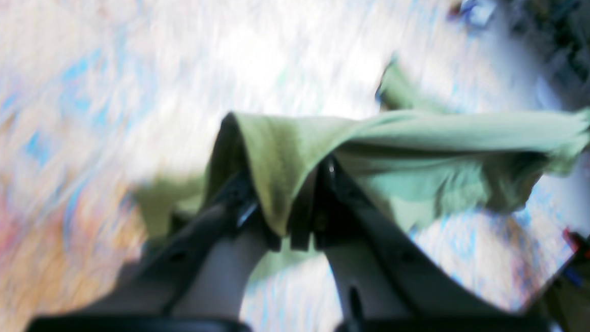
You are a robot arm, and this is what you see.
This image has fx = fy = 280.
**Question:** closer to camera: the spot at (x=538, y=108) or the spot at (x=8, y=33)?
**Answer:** The spot at (x=8, y=33).

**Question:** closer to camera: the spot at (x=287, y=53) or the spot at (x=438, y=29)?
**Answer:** The spot at (x=287, y=53).

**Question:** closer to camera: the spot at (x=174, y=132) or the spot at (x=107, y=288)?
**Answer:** The spot at (x=107, y=288).

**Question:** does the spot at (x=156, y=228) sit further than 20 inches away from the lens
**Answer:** No.

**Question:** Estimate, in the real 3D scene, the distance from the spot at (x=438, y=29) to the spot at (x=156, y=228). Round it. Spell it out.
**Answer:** Thirty-three inches.

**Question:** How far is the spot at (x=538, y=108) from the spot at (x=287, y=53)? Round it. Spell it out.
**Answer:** Thirty-nine inches.

